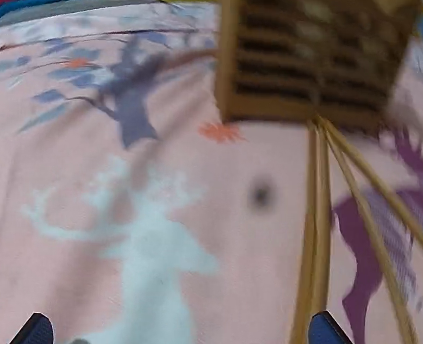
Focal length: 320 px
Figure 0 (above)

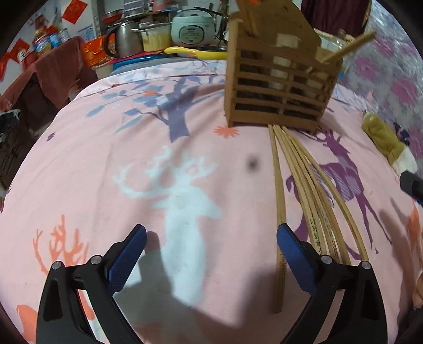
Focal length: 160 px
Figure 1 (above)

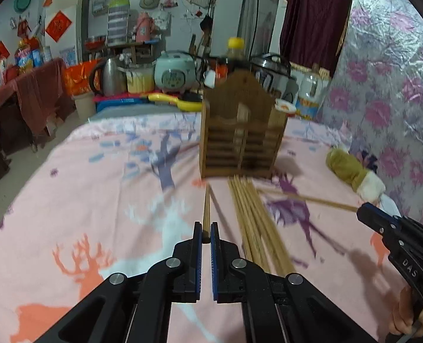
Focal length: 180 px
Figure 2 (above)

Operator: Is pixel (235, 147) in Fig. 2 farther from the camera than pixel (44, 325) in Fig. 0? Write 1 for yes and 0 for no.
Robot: 1
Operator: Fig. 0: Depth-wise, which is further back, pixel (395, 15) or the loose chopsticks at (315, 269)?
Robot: pixel (395, 15)
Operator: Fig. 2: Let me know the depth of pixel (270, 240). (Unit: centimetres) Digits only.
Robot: 23.9
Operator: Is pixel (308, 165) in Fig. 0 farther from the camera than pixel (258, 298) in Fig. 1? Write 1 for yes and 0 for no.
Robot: 1
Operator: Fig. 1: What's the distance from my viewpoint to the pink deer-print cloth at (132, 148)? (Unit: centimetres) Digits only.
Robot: 16.7
